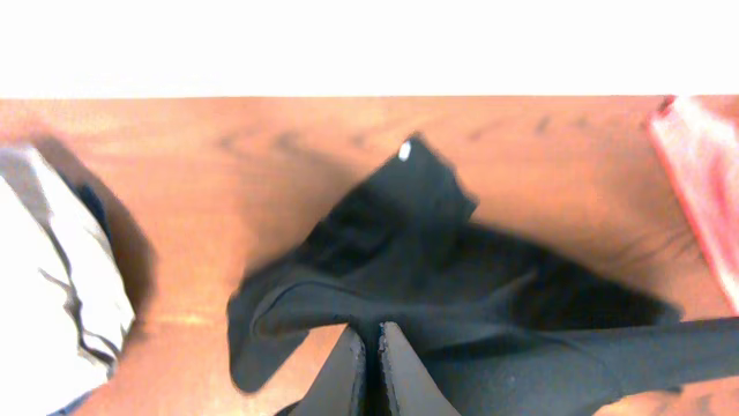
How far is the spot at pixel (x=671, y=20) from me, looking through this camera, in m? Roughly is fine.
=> 0.58 meters
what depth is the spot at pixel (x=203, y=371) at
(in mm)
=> 422 millimeters
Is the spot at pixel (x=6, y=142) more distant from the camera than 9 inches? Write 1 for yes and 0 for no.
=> 1
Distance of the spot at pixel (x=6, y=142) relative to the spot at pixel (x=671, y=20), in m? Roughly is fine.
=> 0.98 meters
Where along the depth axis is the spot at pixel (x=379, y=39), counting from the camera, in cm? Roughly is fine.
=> 53 centimeters
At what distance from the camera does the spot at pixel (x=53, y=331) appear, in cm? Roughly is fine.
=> 32 centimeters
